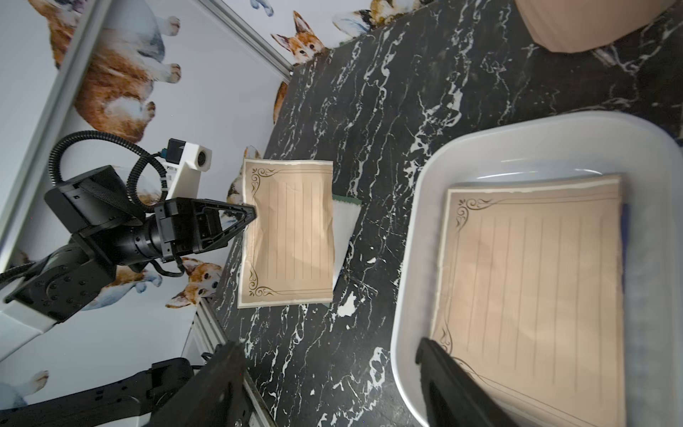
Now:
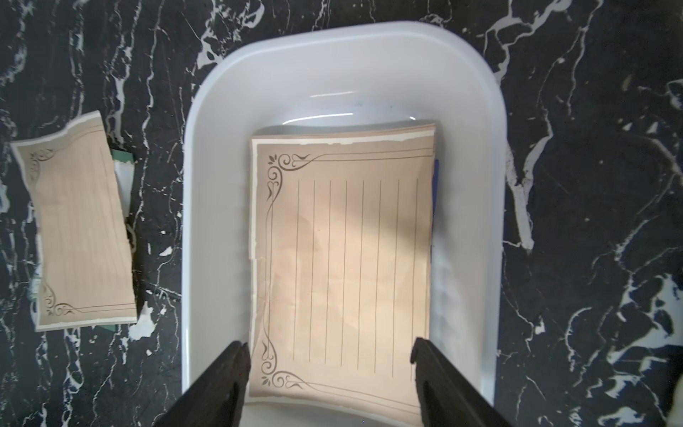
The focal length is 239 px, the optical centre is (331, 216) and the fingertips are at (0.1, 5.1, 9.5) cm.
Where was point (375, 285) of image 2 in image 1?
[554, 302]
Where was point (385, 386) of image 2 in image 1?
[567, 401]
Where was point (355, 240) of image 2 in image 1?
[533, 263]
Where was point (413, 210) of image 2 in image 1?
[597, 241]
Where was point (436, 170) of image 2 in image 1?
[625, 211]
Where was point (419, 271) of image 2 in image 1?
[607, 295]
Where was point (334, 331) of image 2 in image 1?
[509, 336]
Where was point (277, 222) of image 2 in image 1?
[462, 244]
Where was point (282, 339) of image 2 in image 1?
[458, 331]
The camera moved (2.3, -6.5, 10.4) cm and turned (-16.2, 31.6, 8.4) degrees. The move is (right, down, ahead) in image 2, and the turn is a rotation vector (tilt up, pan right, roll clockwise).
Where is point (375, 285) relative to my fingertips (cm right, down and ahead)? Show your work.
Match in image 1: (554, 302)
Lens distortion: small
Corrected for the turn = (554, 302) rotated by (16.2, -31.6, -8.4) degrees = (378, 202)
Shift in y = 202 - 285 = -83 px
Pixels from centre = 202 - 216 = -14 px
Depth = (focal length * move down - pixels from centre * move ahead) / shift = (239 * (-6.5) - (-14) * 10.4) / (-83) = (-1553.5 - (-145.6)) / (-83) = -1407.9 / (-83) = 17.0 cm
Right of the camera: about 3.1 cm
Down from the camera: about 4.5 cm
From the fingertips = (right, down, depth) - fingertips = (3.1, 4.5, 17.0) - (0.1, 5.1, 9.5) = (3.0, -0.6, 7.5) cm
Is that point where the fingertips would close? no
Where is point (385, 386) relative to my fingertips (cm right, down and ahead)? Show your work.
Match in image 1: (567, 401)
Lens distortion: small
Corrected for the turn = (567, 401) rotated by (16.2, -31.6, -8.4) degrees = (385, 263)
Shift in y = 263 - 386 = -123 px
Pixels from centre = 263 - 216 = 47 px
Depth = (focal length * move down - pixels from centre * move ahead) / shift = (239 * (-6.5) - 47 * 10.4) / (-123) = (-1553.5 - 488.8) / (-123) = -2042.3 / (-123) = 16.6 cm
Right of the camera: about 3.8 cm
Down from the camera: about 11.0 cm
From the fingertips = (right, down, depth) - fingertips = (3.8, 11.0, 16.6) - (0.1, 5.1, 9.5) = (3.7, 5.9, 7.1) cm
Is that point where the fingertips would close? no
